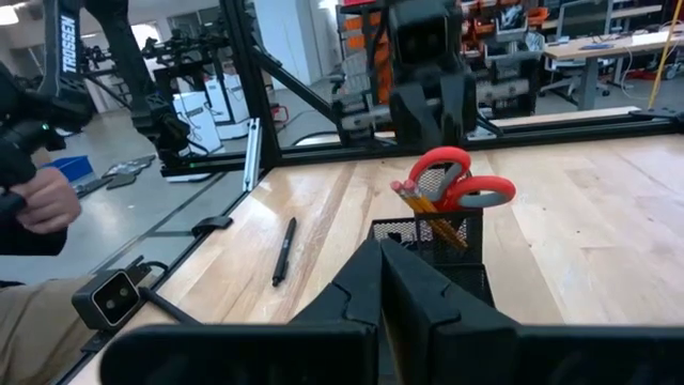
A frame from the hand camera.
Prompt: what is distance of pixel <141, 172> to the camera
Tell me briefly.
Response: Looking through the camera, pixel <141, 172> is about 3.743 meters away.

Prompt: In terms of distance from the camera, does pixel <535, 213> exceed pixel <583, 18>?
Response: No

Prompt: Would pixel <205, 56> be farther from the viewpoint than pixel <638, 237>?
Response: Yes

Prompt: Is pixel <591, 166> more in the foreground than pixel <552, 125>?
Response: Yes

